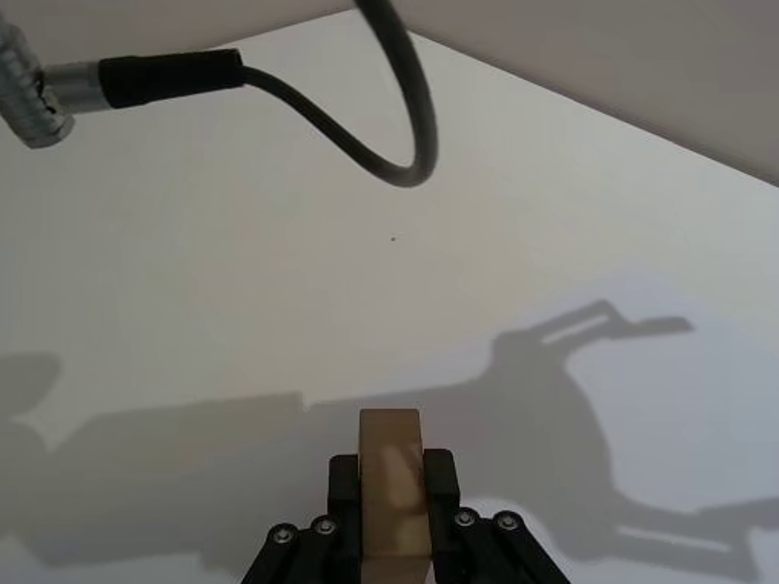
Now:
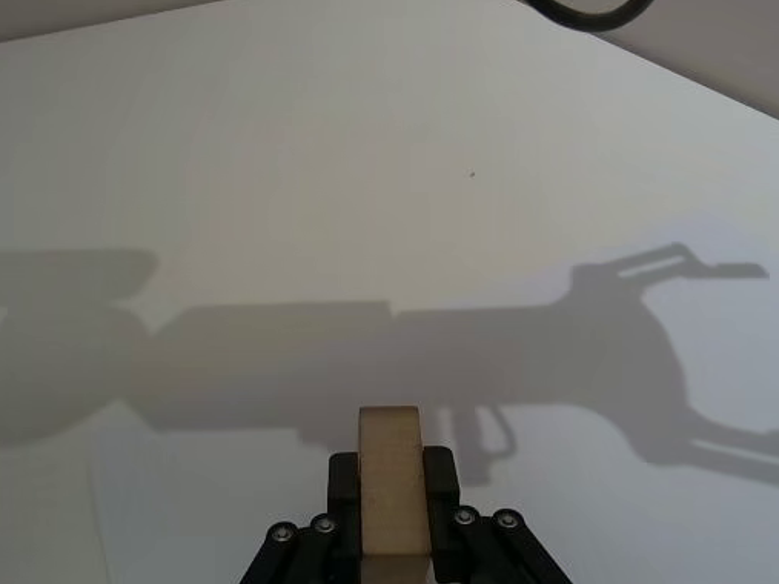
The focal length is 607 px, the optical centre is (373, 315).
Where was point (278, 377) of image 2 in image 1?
[183, 490]
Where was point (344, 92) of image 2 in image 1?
[265, 157]
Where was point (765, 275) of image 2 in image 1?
[692, 329]
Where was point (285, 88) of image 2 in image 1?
[204, 157]
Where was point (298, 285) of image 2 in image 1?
[209, 380]
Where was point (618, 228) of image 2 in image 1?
[541, 287]
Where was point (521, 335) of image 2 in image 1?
[440, 420]
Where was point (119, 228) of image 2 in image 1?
[23, 328]
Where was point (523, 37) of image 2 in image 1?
[447, 84]
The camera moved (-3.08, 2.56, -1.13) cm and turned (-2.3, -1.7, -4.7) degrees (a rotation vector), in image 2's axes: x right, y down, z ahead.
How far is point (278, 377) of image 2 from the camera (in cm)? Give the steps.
In image 1: (183, 490)
Lens distortion: small
With the camera's turn undone = (183, 490) rotated by (2.3, 1.7, 4.7) degrees = (192, 447)
Parallax in x = 192 - 278 = -86 px
Pixels from centre = 192 - 373 = -181 px
Depth = (focal length × move right - pixels from centre × move ahead) / parallax = (607 × (-3.08) - (-181) × (-1.13)) / (-86) = (-1869.56 - 204.53) / (-86) = -2074.09 / (-86) = 24.1 cm
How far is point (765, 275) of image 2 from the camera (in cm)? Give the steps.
In image 1: (692, 329)
Lens distortion: small
With the camera's turn undone = (692, 329) rotated by (2.3, 1.7, 4.7) degrees = (714, 332)
Parallax in y = 332 - 275 = 57 px
Pixels from centre = 332 - 315 = 17 px
Depth = (focal length × move down - pixels from centre × move ahead) / parallax = (607 × 2.56 - 17 × (-1.13)) / 57 = (1553.92 - (-19.21)) / 57 = 1573.13 / 57 = 27.6 cm
